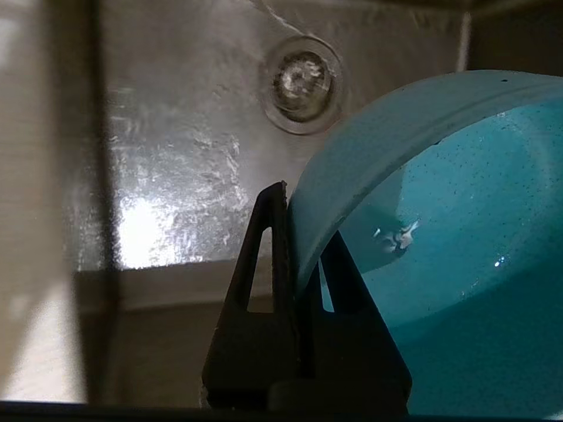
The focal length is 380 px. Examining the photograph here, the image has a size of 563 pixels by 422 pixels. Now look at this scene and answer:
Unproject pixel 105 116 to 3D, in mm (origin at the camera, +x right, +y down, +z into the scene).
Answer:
(-195, -105, 409)

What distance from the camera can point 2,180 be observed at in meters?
0.21

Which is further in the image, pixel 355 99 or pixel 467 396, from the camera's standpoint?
pixel 355 99

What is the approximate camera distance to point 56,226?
22.4cm

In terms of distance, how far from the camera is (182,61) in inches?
16.91

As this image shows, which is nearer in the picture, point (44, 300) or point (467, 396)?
point (467, 396)

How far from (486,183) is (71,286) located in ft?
0.79

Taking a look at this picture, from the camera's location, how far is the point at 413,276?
0.583ft

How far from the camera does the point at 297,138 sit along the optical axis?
0.49m

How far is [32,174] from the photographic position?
0.21 meters

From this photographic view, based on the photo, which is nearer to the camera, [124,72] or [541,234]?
[541,234]

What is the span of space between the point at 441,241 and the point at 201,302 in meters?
0.37

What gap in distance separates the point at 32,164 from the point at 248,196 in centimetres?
29.3

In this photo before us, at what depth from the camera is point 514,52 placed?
480mm

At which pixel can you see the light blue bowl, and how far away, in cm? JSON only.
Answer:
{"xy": [472, 235], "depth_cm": 17.1}

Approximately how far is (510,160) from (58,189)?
0.23 metres

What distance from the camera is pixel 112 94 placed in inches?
16.04

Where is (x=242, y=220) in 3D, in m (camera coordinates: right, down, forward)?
(-0.051, 0.011, 0.490)
